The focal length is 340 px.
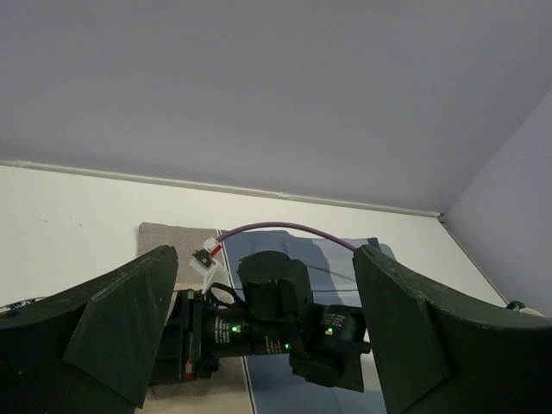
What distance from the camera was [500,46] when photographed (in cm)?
69.8

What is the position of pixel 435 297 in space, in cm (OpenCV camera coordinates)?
(3.9, 2.1, 8.3)

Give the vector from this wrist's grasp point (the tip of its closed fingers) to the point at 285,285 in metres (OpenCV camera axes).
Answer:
(0.013, 0.056, 0.186)

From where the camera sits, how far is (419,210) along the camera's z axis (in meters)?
1.004

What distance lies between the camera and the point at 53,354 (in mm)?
69

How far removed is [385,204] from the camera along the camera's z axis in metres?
0.955

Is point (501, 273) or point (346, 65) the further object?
point (501, 273)

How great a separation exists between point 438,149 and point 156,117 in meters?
0.681

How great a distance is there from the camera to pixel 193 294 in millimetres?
395

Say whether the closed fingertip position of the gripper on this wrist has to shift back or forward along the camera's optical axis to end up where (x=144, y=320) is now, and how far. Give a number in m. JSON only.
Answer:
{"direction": "back", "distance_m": 0.035}

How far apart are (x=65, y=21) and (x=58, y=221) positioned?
308 millimetres

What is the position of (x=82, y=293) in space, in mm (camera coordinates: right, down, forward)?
(-52, 22, 89)

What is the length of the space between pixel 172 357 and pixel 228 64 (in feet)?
1.597

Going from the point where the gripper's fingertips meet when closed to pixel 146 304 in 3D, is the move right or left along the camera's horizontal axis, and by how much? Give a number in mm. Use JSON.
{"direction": "left", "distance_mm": 40}

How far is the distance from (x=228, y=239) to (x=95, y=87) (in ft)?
1.155

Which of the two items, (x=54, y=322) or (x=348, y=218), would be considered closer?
(x=54, y=322)

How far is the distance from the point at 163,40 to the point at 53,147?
0.973 feet

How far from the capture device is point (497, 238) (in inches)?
35.10

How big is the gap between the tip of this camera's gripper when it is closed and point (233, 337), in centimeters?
25.7

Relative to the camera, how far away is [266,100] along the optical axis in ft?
2.185

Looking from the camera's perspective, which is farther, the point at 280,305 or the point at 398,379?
the point at 280,305

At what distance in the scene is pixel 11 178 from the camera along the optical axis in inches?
23.08

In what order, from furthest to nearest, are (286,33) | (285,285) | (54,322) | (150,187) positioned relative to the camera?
(150,187) → (286,33) → (285,285) → (54,322)

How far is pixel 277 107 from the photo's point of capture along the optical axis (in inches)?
26.82

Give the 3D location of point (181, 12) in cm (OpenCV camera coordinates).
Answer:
(-15.4, -31.7, 53.1)

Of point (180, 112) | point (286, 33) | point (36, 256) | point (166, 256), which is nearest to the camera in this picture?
point (166, 256)

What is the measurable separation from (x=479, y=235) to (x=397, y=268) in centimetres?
98.6
